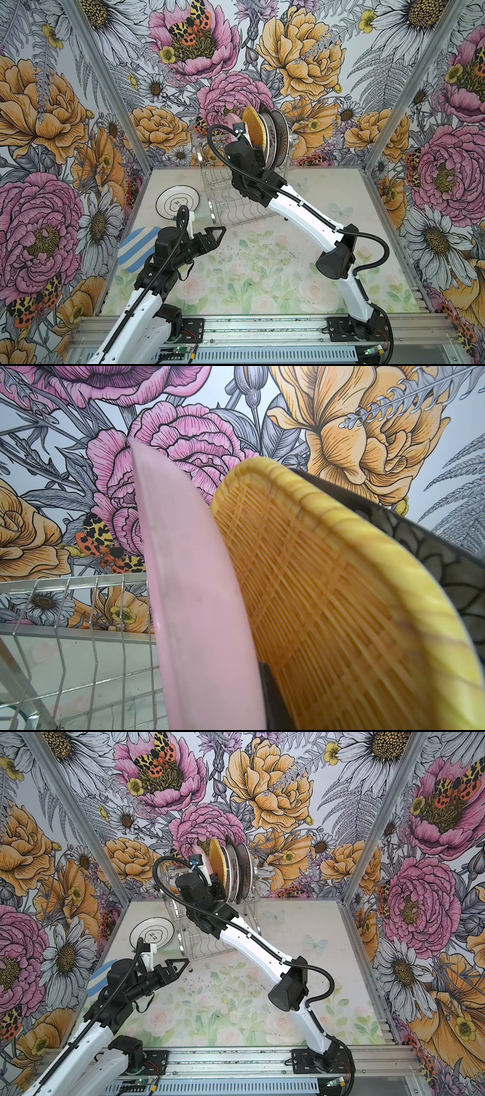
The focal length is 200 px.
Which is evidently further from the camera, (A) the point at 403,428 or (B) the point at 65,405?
(A) the point at 403,428

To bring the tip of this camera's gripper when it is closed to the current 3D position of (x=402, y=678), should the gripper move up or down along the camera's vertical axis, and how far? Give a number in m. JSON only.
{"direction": "up", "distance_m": 0.019}

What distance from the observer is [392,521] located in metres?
0.111

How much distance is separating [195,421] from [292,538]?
0.977 ft

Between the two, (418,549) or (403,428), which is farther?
(403,428)

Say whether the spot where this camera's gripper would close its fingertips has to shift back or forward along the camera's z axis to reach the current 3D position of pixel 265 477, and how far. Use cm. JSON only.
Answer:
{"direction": "forward", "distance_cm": 3.5}

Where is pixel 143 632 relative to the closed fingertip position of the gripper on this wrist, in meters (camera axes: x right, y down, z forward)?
(-0.269, 0.161, 0.451)

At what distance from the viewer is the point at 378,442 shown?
36.3 cm

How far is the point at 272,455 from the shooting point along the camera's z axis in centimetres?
35.8

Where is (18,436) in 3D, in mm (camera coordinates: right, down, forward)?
(-333, -155, 313)

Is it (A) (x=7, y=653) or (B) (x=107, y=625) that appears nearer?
(A) (x=7, y=653)

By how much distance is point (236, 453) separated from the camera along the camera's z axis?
0.352 meters

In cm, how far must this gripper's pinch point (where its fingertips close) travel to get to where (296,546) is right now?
6.4

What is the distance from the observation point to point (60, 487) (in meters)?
0.351

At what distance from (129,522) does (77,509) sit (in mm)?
86

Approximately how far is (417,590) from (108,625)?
63.4 cm

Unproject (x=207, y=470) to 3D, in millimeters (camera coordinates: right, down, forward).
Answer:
(-61, -124, 361)

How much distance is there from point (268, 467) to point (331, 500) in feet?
0.161

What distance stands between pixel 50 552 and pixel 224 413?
41.6 cm

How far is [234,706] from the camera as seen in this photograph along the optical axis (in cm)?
6.3

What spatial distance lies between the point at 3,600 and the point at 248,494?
2.086 feet

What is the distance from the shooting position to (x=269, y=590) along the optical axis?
5.11 inches

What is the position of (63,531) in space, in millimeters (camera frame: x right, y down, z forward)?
(-339, -29, 388)

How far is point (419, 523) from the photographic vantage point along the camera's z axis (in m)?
0.449

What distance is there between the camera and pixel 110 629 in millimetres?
528

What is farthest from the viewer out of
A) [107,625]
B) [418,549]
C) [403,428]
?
[107,625]

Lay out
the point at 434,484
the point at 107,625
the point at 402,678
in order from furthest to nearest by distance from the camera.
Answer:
the point at 107,625 > the point at 434,484 > the point at 402,678
